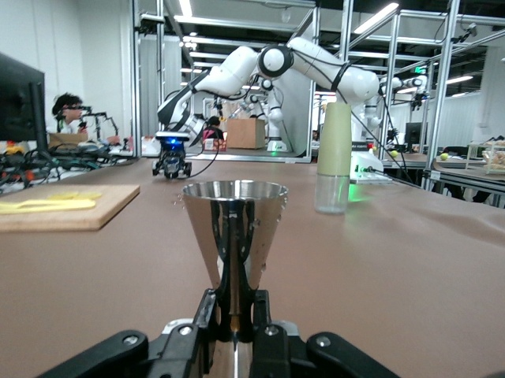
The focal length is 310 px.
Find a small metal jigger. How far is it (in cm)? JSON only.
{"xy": [233, 214], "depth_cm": 11.1}
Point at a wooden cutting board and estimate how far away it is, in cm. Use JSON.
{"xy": [116, 196], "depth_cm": 66.3}
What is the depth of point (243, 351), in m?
0.13
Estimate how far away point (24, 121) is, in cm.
122.7
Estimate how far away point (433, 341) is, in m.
0.25
